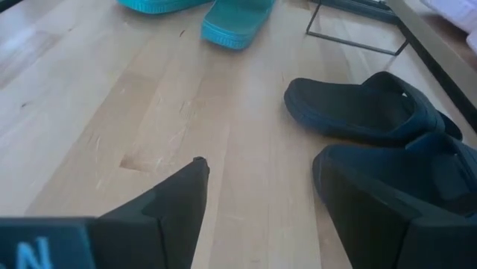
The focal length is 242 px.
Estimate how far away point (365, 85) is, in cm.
34.7
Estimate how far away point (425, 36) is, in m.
0.205
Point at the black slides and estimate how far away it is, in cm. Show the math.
Location: (358, 108)
Endpoints: (287, 108), (435, 108)
Apparent size = 435 - 287 = 148 px
Physical size: about 18.1 cm
Distance = focal length * physical size / apparent size = 242 * 18.1 / 148 = 29.6 cm
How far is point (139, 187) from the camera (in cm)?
21.3
